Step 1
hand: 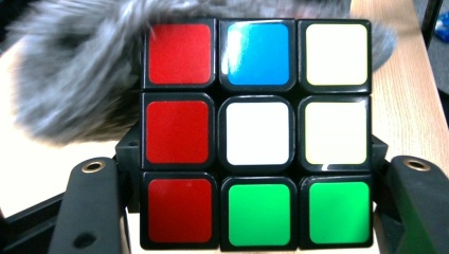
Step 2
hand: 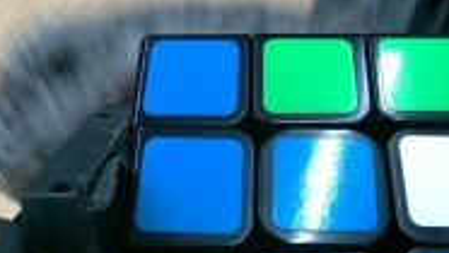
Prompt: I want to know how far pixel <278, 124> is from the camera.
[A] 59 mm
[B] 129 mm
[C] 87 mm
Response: C

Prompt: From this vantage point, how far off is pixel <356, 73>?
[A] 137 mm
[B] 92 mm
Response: B

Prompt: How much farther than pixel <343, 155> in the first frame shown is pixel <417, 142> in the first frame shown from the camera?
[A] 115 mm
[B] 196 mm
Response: A

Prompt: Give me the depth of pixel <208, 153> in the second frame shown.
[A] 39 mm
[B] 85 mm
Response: B

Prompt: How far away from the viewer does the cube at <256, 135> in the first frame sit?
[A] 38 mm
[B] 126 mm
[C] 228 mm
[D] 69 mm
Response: D

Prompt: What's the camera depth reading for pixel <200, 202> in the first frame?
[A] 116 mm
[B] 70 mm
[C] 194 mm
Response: B

